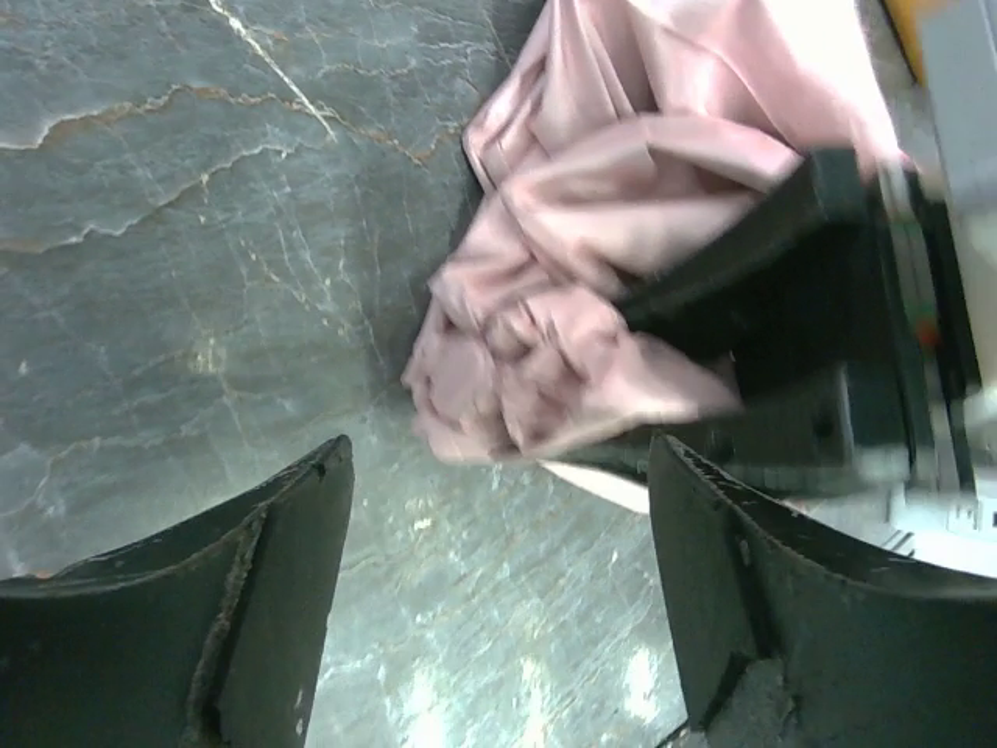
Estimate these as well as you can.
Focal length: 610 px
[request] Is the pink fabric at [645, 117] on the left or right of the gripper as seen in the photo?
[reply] right
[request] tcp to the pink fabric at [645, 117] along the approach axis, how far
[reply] 9.6cm
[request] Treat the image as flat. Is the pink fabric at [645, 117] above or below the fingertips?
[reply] above
